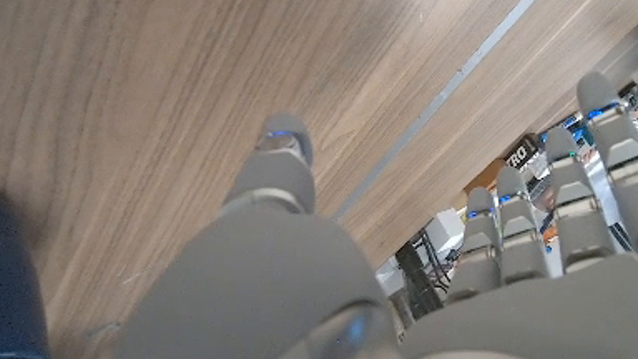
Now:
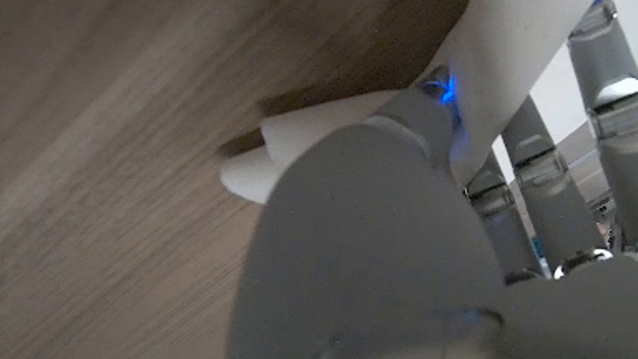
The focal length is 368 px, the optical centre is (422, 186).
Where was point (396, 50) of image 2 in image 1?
out of view
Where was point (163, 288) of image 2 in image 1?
[130, 25]
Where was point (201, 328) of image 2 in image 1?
[211, 130]
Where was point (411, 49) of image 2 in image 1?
out of view
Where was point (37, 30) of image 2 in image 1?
out of view
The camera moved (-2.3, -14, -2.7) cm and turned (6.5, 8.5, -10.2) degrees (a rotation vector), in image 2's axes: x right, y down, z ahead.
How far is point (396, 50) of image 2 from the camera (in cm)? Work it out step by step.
Same point in image 1: out of view, so can't triangulate
Depth ≈ 14.4 cm
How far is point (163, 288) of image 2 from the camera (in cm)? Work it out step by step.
Same point in image 1: (130, 25)
Lens distortion: small, but non-square pixels can throw off triangulation
Depth ≈ 20.9 cm
